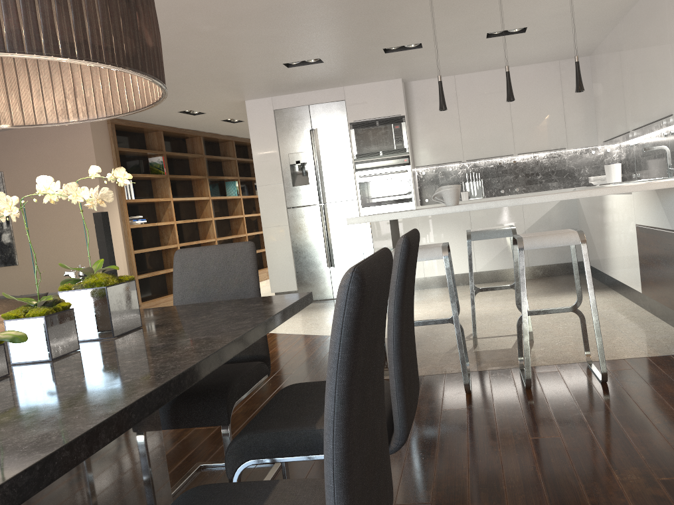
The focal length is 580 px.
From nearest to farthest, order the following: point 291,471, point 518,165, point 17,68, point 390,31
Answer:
1. point 17,68
2. point 291,471
3. point 390,31
4. point 518,165

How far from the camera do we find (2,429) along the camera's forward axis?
1.00 meters

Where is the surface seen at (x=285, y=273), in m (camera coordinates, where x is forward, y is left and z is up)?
(7.25, 0.62, -0.26)

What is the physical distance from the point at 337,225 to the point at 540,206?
2.39m

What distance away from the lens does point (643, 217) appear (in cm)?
401

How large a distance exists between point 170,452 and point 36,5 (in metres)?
2.23

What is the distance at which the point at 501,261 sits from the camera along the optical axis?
21.9ft

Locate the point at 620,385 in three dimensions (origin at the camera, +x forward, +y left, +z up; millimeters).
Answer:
(2845, -1440, -678)

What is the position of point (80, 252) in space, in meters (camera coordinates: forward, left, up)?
(7.39, 3.06, 0.00)

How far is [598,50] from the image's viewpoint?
607 centimetres

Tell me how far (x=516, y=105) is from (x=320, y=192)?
2556mm

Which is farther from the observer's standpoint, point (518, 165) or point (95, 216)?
point (518, 165)

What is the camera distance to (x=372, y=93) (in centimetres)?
682

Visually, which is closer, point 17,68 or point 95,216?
point 17,68

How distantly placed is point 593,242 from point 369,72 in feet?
9.77

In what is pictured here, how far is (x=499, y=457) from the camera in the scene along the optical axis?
7.47ft

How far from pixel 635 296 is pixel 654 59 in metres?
1.92

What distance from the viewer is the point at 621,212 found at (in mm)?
4576

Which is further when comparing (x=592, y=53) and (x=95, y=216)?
(x=592, y=53)

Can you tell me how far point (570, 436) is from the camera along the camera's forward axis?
92.6 inches

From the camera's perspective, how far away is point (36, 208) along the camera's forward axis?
7554 millimetres

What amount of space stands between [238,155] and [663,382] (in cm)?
882

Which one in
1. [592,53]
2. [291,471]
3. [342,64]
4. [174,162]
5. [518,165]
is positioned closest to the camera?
[291,471]
